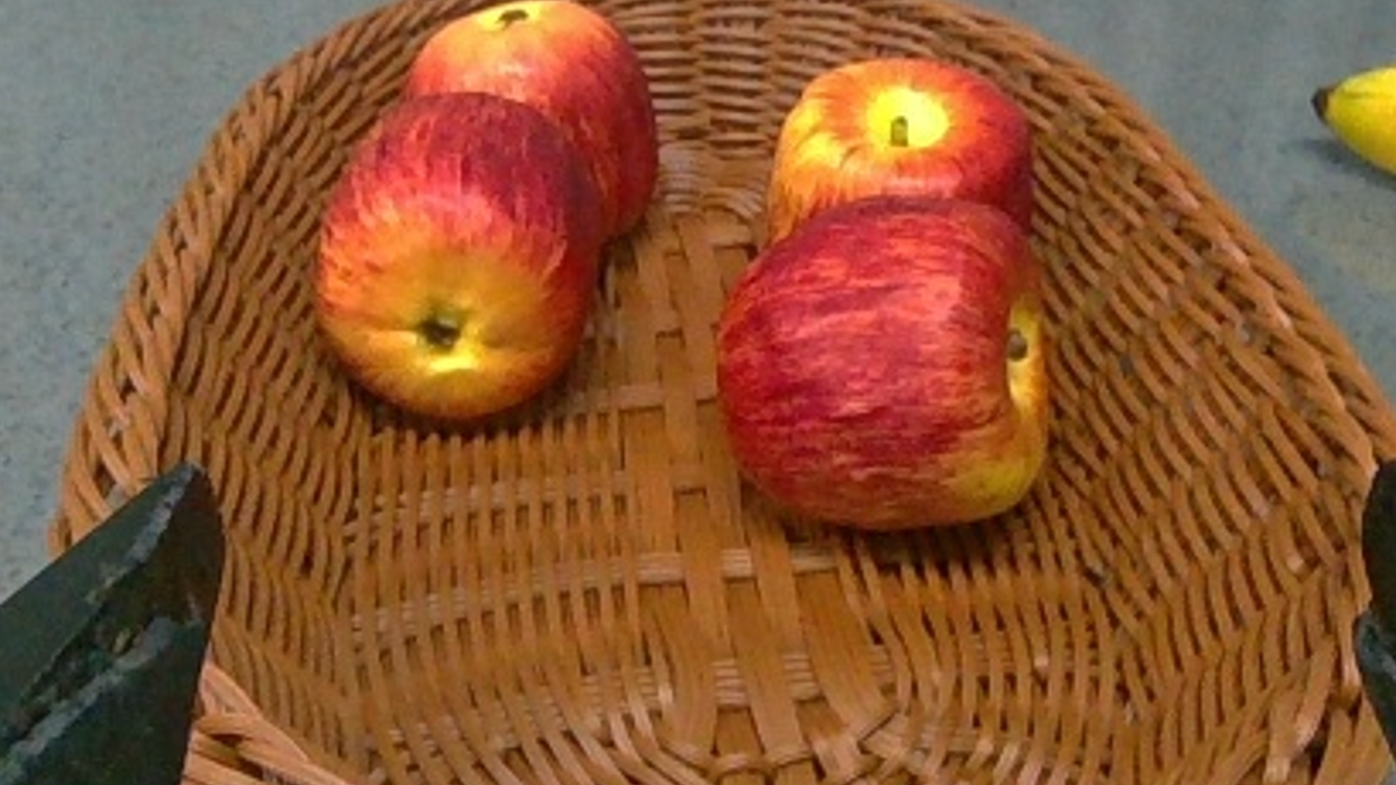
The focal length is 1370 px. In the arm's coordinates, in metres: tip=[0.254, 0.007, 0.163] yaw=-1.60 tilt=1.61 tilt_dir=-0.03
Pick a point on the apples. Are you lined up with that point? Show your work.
Apples: at (878, 360)
Going straight down, the gripper lands: below the image
Offset right in the image: about 0.036 m
Offset up in the image: about 0.131 m
Image right, in the arm's axes = (cos(yaw), sin(yaw)) = (cos(-1.60), sin(-1.60)) = (-0.029, -1.000)
Image up, in the arm's axes = (-sin(yaw), cos(yaw)) = (1.000, -0.029)
Move = offset right * image right + offset up * image up = 0.036 * (-0.029, -1.000) + 0.131 * (1.000, -0.029) = (0.130, -0.040) m
Goal = tip + move = (0.254, 0.007) + (0.130, -0.040) = (0.384, -0.033) m
Distance to move = sqrt(0.130^2 + (-0.040)^2) = 0.136 m
Lined up (within 0.02 m)? 0.136 >= 0.02, so no
